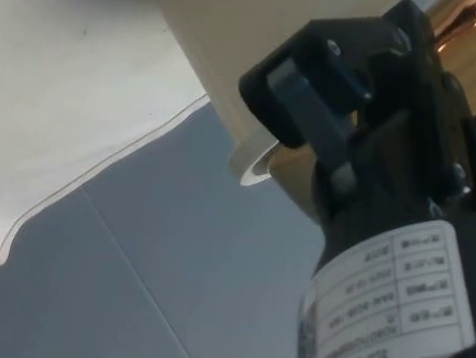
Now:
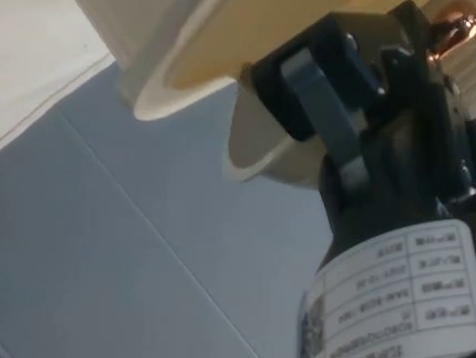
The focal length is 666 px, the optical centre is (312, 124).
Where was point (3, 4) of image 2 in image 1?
[104, 68]
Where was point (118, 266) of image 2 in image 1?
[112, 341]
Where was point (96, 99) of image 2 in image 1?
[115, 169]
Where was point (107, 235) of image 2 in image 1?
[105, 308]
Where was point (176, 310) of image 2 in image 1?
out of view
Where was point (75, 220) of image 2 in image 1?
[75, 289]
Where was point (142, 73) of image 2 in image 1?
[261, 142]
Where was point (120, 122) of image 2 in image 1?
[135, 194]
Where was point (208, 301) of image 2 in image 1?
out of view
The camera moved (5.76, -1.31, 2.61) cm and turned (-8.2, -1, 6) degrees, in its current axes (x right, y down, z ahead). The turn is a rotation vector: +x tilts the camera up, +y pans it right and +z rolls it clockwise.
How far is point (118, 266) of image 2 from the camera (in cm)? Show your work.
In image 1: (112, 341)
Lens distortion: small
With the camera's turn undone = (112, 341) rotated by (8.2, 1, -6) degrees = (150, 257)
Shift in x = 150 - 118 = 32 px
Pixels from centre = 150 - 312 = -162 px
Depth = (focal length × move right - pixels from centre × move ahead) / shift = (666 × 5.76 - (-162) × 2.61) / 32 = (3836.16 - (-422.82)) / 32 = 4258.98 / 32 = 133.1 cm
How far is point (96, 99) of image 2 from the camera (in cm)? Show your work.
In image 1: (115, 169)
Lens distortion: small
With the camera's turn undone = (115, 169) rotated by (8.2, 1, -6) degrees = (129, 93)
Shift in x = 129 - 96 = 33 px
Pixels from centre = 129 - 312 = -183 px
Depth = (focal length × move right - pixels from centre × move ahead) / shift = (666 × 5.76 - (-183) × 2.61) / 33 = (3836.16 - (-477.63)) / 33 = 4313.79 / 33 = 130.7 cm
